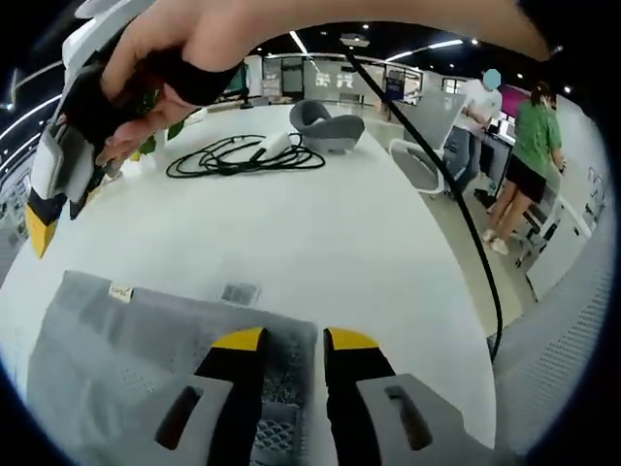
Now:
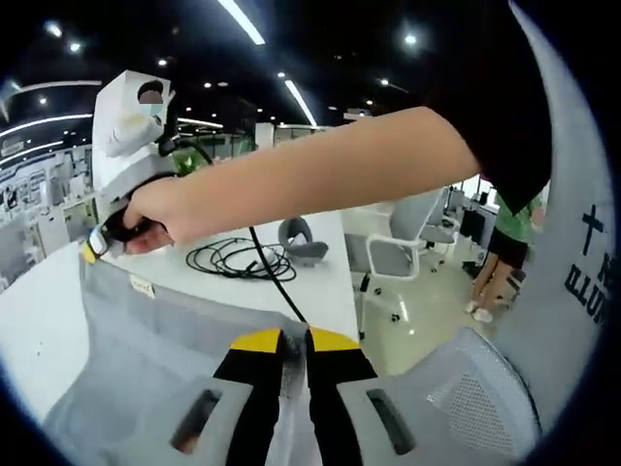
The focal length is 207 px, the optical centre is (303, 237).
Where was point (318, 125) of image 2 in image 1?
[309, 52]
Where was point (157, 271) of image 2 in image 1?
[132, 195]
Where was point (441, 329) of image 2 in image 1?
[462, 255]
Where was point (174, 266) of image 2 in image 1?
[151, 183]
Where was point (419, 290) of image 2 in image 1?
[435, 212]
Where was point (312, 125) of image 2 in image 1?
[303, 52]
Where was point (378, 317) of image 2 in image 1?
hidden
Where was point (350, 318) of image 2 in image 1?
[424, 212]
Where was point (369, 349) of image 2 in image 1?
hidden
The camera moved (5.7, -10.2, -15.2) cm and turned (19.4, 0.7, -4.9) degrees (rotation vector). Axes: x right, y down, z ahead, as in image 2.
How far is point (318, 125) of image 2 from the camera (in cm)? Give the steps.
In image 1: (309, 52)
Lens distortion: too large to triangulate
Estimated depth ≈ 515.0 cm
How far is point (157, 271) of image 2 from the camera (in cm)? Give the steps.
In image 1: (132, 195)
Lens distortion: too large to triangulate
Estimated depth ≈ 45.4 cm
